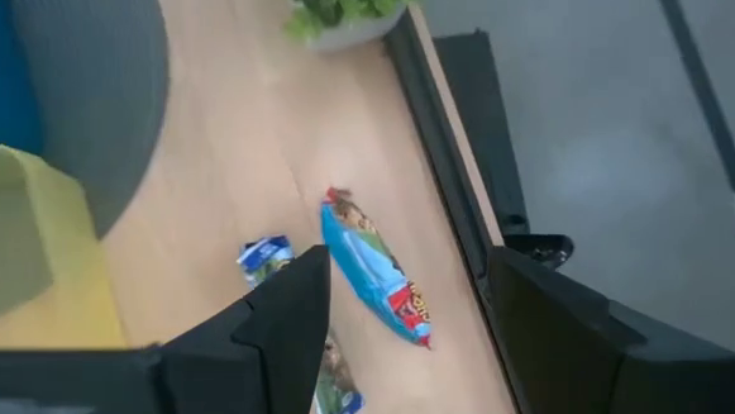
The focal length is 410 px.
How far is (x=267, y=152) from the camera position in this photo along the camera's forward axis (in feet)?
0.971

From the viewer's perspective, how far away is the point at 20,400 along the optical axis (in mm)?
34

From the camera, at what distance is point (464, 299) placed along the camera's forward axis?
0.313 meters

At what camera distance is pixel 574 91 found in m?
1.289

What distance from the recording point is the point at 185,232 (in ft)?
0.928

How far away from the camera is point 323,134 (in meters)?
0.304

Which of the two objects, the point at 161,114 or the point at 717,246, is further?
the point at 717,246

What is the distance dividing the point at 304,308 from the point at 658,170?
1.579 m

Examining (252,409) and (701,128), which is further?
(701,128)

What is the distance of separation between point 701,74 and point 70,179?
1804 mm

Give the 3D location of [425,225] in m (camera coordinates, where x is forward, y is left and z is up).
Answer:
(0.312, -0.044, -0.014)

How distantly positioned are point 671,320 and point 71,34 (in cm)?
163.0

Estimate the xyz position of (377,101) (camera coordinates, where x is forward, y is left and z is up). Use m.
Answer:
(0.312, -0.008, 0.081)

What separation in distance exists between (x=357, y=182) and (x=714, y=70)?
5.546 feet

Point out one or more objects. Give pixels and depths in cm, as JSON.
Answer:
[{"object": "black frame rail", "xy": [448, 166], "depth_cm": 30.6}]

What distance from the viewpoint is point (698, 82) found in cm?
137.9

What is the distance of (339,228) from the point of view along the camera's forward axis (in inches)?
10.87
